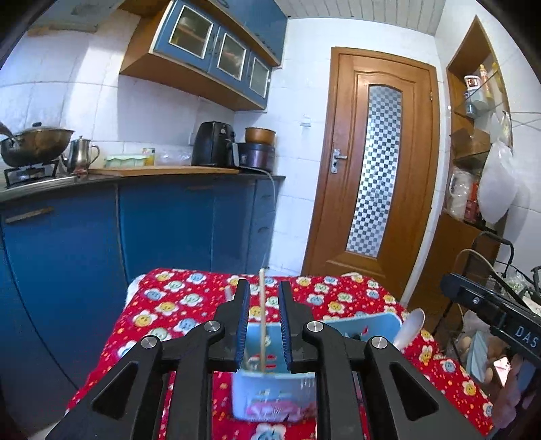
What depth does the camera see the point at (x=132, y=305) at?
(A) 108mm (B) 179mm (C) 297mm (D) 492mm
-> (C) 297mm
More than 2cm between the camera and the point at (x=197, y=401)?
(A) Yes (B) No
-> (A) Yes
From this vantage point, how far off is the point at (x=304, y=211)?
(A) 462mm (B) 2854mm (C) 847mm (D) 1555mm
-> (D) 1555mm
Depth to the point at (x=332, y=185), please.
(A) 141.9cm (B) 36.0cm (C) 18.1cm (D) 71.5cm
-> (A) 141.9cm
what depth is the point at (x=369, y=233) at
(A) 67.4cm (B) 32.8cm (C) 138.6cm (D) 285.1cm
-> (C) 138.6cm
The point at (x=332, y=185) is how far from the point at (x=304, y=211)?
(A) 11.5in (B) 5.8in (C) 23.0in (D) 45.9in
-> (A) 11.5in
